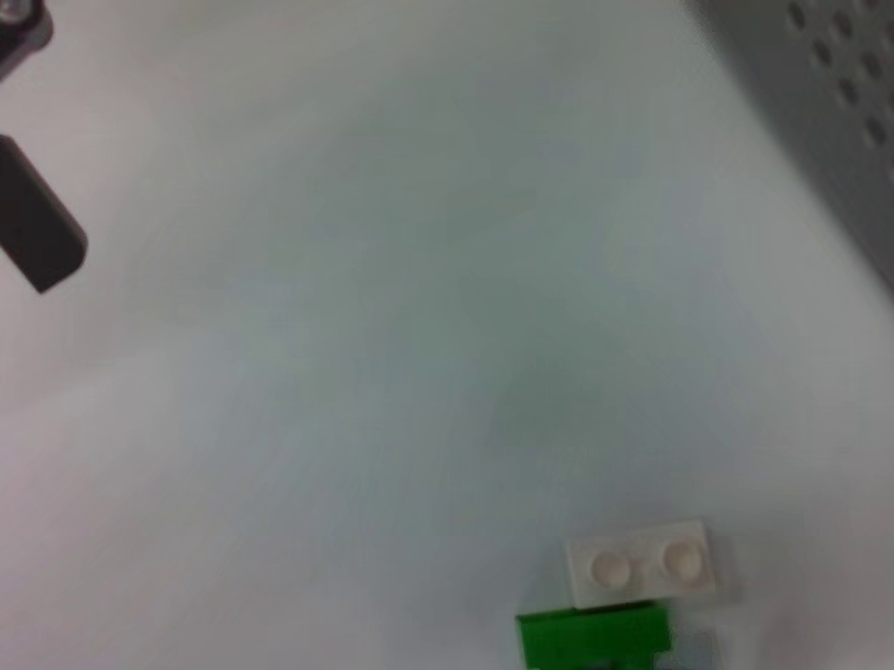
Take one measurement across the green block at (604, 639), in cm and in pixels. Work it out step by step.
Real span ≈ 3.1 cm
Opposite edges: (523, 646), (669, 634)
Span in the image = √((669 - 523)² + (646 - 634)²) = 146 px
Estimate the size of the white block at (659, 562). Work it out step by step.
Real span ≈ 3.4 cm
Opposite edges: (571, 575), (710, 556)
Span in the image = √((710 - 571)² + (575 - 556)²) = 140 px
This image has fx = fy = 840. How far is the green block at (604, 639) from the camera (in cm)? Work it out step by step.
Distance from the camera = focal length × real span / span in the image = 840 × 3.1 / 146 = 17.8 cm
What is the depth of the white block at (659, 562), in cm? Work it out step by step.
Distance from the camera = focal length × real span / span in the image = 840 × 3.4 / 140 = 20.4 cm
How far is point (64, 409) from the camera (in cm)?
20.6
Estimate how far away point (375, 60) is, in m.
0.227
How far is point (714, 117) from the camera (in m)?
0.223
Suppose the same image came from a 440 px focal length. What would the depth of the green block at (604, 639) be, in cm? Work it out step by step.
Distance from the camera = focal length × real span / span in the image = 440 × 3.1 / 146 = 9.3 cm
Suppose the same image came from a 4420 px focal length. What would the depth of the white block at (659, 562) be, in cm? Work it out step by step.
Distance from the camera = focal length × real span / span in the image = 4420 × 3.4 / 140 = 107.3 cm
